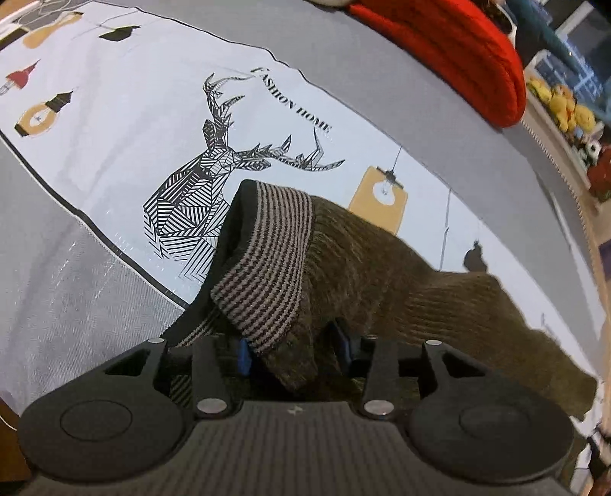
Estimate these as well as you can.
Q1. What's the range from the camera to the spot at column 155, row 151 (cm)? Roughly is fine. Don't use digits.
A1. twenty-one centimetres

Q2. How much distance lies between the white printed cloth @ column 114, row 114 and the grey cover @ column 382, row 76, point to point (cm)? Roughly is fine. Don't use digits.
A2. forty-six centimetres

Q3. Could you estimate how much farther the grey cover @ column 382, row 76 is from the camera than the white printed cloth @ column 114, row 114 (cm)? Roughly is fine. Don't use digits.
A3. twenty-four centimetres

